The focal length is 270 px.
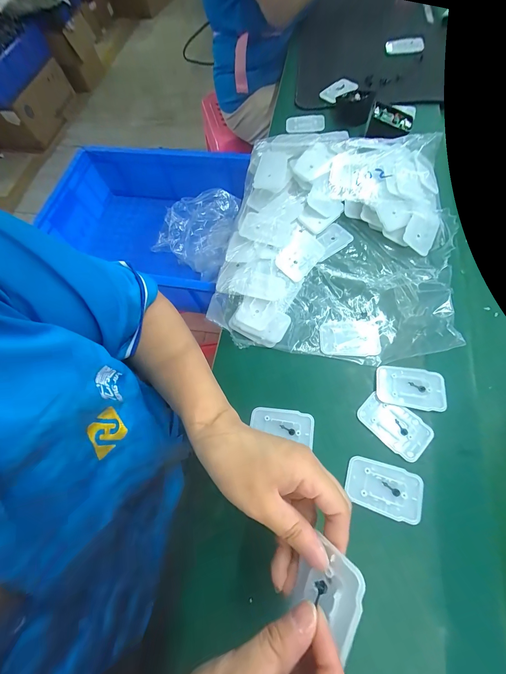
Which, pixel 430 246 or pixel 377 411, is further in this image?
pixel 430 246

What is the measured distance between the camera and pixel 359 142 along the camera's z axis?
1.272 ft

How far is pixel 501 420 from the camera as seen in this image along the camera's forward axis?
11.14 inches

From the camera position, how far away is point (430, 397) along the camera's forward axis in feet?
0.940

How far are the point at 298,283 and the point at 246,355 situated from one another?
4.72 inches

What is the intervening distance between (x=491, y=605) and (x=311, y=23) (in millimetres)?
954

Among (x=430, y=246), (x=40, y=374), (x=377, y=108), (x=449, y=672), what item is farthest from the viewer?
(x=377, y=108)

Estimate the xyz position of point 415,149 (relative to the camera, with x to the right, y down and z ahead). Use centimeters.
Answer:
(23.3, -26.9, 38.1)

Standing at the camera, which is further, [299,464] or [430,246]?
[430,246]

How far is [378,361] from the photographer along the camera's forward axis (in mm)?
311

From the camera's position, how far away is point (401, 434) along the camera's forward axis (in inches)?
10.97

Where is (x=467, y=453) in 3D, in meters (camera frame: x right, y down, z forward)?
(0.221, 0.120, 0.274)

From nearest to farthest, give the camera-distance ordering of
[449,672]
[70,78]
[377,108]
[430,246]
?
[449,672], [430,246], [377,108], [70,78]

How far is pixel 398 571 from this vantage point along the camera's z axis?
0.841ft

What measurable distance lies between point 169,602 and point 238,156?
0.781 meters

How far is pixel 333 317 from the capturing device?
331mm

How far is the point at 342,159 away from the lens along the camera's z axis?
375 mm

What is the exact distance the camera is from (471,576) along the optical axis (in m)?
0.241

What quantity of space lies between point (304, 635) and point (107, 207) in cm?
98.3

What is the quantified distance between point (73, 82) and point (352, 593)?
9.174 ft

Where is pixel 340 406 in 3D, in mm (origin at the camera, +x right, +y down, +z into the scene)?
(99, 79, 303)

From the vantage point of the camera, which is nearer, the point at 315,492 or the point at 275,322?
the point at 315,492
